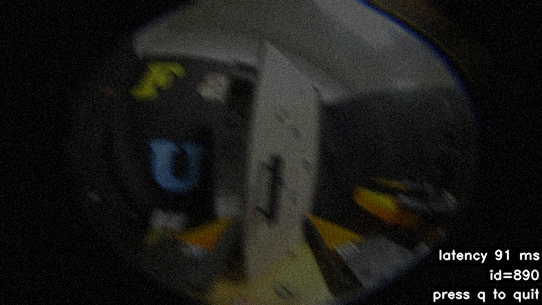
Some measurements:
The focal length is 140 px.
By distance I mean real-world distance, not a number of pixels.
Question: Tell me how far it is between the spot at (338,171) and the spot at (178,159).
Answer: 119.6 centimetres.

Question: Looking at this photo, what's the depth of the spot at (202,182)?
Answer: 70.3 centimetres.

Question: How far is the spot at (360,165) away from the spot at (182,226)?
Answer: 126.0 centimetres.

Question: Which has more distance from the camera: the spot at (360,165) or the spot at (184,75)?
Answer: The spot at (360,165).

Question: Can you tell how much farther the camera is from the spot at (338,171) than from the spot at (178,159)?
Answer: 45.5 centimetres.

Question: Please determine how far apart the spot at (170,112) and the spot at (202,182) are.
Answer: 49.5 centimetres.

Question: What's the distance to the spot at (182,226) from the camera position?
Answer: 37.4 centimetres.

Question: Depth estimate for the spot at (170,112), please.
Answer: 57.0 centimetres.

